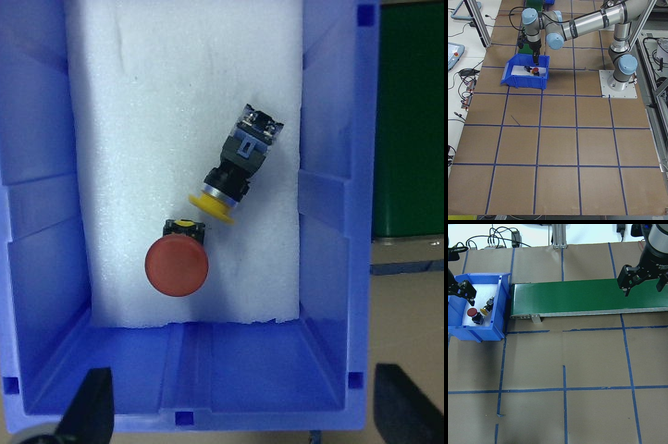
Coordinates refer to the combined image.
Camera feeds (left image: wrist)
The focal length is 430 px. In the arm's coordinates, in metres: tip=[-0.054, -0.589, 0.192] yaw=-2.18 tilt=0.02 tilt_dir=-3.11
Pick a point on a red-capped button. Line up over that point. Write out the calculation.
Red-capped button: at (178, 267)
Where the gripper would land: (221, 268)
Offset right in the image ≈ -0.028 m
Offset up in the image ≈ 0.019 m
Image right, in the arm's axes = (cos(yaw), sin(yaw)) = (cos(-2.18), sin(-2.18)) = (-0.572, -0.820)
Image up, in the arm's axes = (-sin(yaw), cos(yaw)) = (0.820, -0.572)
Move = offset right * image right + offset up * image up = -0.028 * (-0.572, -0.820) + 0.019 * (0.820, -0.572) = (0.032, 0.012) m
Target = tip + move = (-0.054, -0.589) + (0.032, 0.012) = (-0.022, -0.577) m
Length of the move = sqrt(0.032^2 + 0.012^2) = 0.034 m
Lined up before the move (within 0.02 m)? 0.034 >= 0.02, so no
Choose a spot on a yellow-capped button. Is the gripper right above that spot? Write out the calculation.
Yellow-capped button: at (214, 204)
Where the gripper would land: (221, 268)
Offset right in the image ≈ -0.005 m
Offset up in the image ≈ 0.053 m
Image right, in the arm's axes = (cos(yaw), sin(yaw)) = (cos(-2.18), sin(-2.18)) = (-0.572, -0.820)
Image up, in the arm's axes = (-sin(yaw), cos(yaw)) = (0.820, -0.572)
Move = offset right * image right + offset up * image up = -0.005 * (-0.572, -0.820) + 0.053 * (0.820, -0.572) = (0.046, -0.026) m
Target = tip + move = (-0.054, -0.589) + (0.046, -0.026) = (-0.008, -0.615) m
Length of the move = sqrt(0.046^2 + (-0.026)^2) = 0.053 m
Lined up (within 0.02 m)? 0.053 >= 0.02, so no
